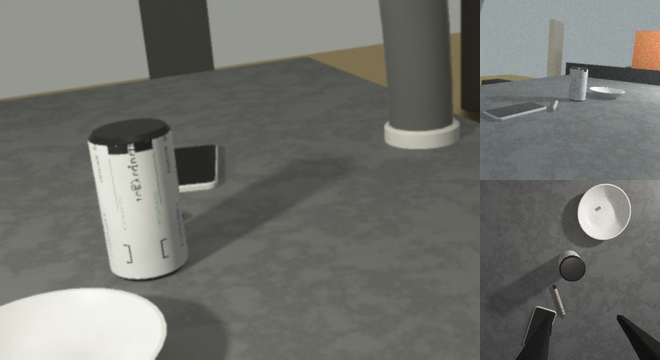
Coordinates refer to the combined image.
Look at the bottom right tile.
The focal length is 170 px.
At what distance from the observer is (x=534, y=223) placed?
50.0cm

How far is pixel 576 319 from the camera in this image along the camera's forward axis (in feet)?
1.906

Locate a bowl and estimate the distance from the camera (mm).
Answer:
(608, 213), 506 mm

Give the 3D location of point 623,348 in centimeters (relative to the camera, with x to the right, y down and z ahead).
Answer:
(19.1, 28.2, 62.0)

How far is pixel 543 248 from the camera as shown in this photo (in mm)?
519

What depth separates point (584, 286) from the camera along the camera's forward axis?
55.6cm

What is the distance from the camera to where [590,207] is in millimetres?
498

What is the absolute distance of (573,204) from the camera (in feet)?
1.628

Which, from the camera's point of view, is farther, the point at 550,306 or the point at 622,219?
the point at 550,306

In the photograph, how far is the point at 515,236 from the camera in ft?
1.652

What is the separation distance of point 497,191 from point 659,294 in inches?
23.71

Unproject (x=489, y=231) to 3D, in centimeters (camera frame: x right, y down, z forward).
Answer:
(-24.3, -11.5, 49.5)

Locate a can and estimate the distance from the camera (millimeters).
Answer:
(571, 266), 413 millimeters

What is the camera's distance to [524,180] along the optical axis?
0.472 m

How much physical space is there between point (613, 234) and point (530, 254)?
0.259m

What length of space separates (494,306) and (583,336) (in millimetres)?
323

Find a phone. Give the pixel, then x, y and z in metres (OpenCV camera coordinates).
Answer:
[537, 320], at (-0.110, 0.172, 0.563)

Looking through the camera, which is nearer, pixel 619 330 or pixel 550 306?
pixel 550 306

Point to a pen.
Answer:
(559, 300)

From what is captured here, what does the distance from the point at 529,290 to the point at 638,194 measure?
1.451 ft
